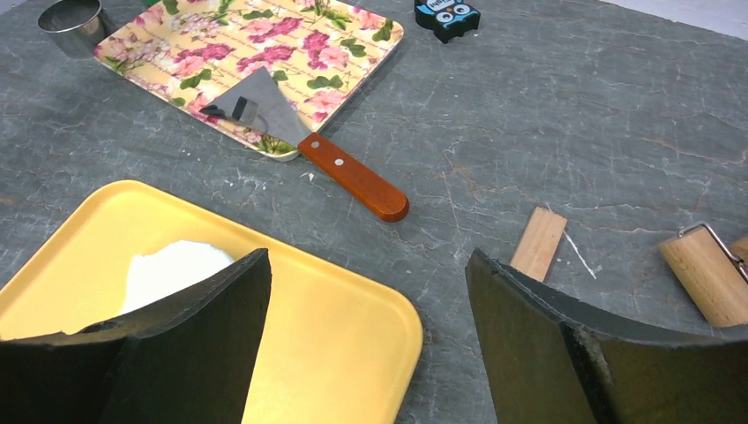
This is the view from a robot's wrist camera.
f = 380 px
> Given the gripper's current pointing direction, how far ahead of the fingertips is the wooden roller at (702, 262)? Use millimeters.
Approx. 50 millimeters.
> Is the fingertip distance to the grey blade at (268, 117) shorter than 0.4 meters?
Yep.
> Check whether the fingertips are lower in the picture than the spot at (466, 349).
Nope.
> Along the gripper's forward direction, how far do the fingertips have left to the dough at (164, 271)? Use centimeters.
Approx. 6.1 centimeters.
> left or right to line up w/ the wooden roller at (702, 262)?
Right.
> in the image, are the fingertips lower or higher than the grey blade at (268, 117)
Lower.
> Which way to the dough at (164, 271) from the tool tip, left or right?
Left.
